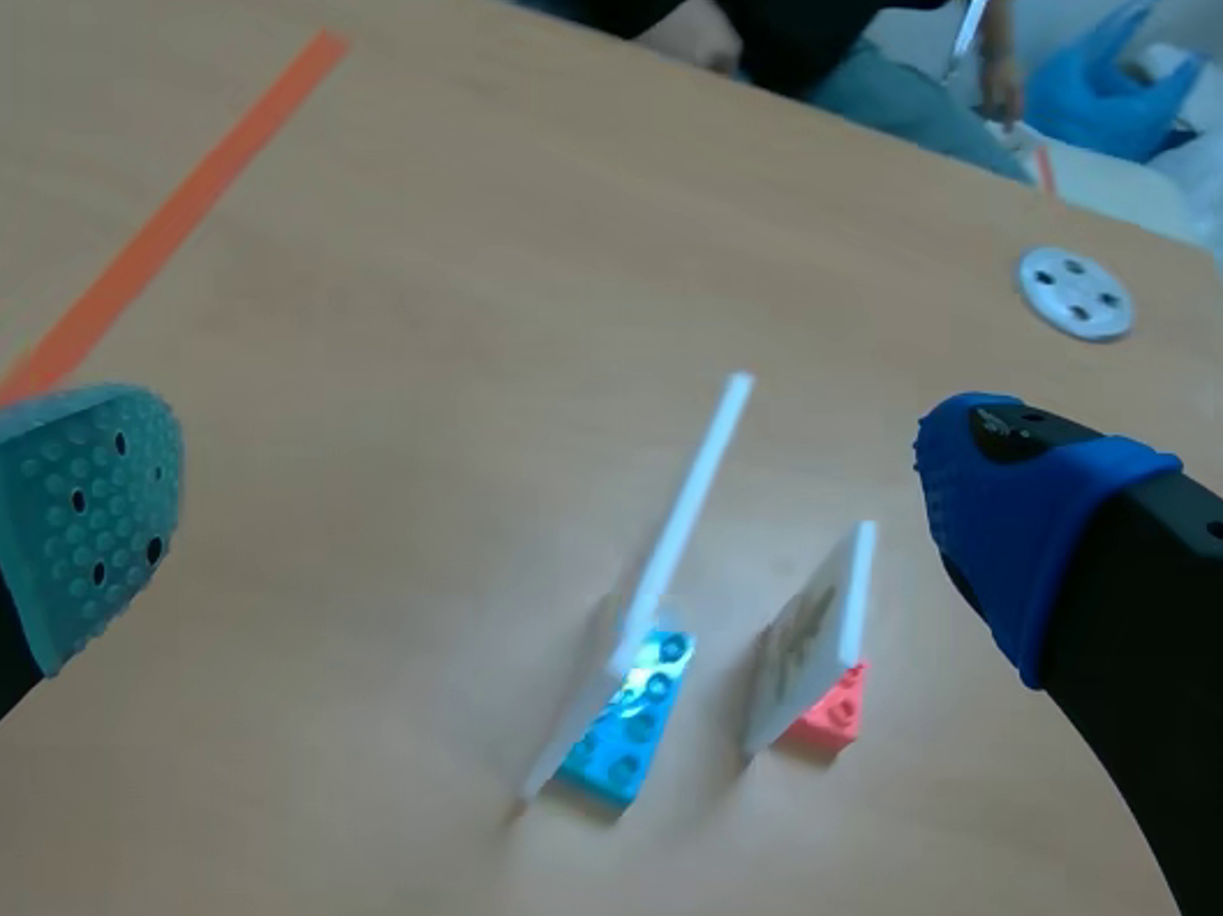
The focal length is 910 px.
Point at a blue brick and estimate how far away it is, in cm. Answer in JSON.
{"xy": [634, 713], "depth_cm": 32.8}
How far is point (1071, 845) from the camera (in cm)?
35.0
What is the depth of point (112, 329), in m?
0.385
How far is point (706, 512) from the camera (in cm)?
39.8
